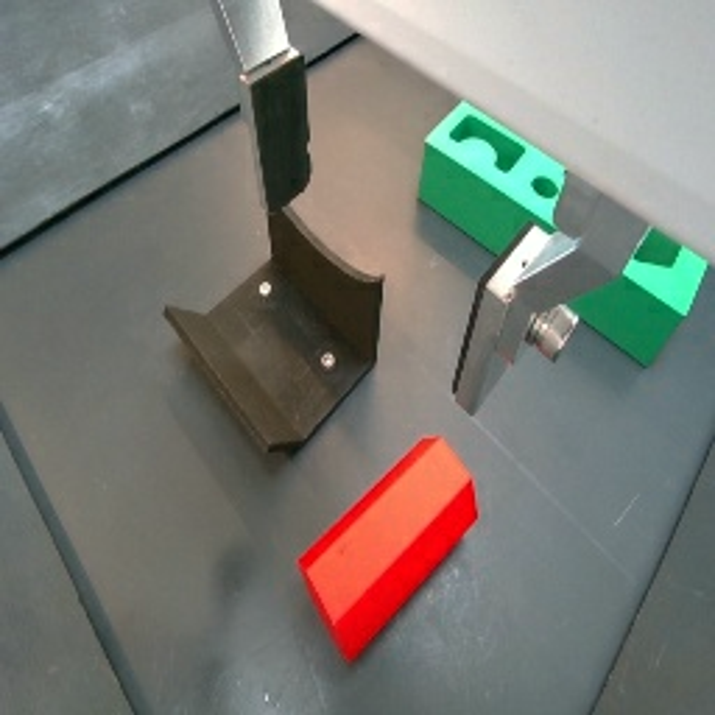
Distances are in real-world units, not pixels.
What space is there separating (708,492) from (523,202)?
201 millimetres

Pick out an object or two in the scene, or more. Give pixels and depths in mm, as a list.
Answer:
- red hexagonal prism block (389, 548): 236 mm
- dark notched fixture (280, 342): 342 mm

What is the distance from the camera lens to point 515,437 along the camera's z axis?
31.8 cm

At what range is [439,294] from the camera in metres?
0.376

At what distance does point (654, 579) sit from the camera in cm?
26.7

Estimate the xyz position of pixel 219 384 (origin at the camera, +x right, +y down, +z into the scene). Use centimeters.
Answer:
(-8.7, 1.3, 29.1)

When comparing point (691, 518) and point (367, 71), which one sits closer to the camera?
point (691, 518)

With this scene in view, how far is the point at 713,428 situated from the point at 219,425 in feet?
1.206

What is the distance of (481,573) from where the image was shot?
275mm

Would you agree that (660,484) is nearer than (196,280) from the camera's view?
Yes

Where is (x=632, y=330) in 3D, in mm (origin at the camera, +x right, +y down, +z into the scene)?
(222, -16, 339)

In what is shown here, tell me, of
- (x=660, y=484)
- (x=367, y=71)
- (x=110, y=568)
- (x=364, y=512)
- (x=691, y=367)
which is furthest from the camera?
(x=367, y=71)

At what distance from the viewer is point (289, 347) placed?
1.116 feet

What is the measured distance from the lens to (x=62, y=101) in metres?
0.402

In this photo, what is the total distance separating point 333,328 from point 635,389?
239mm

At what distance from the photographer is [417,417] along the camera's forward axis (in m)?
0.323

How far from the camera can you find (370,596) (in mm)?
228

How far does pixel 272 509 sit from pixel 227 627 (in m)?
0.059
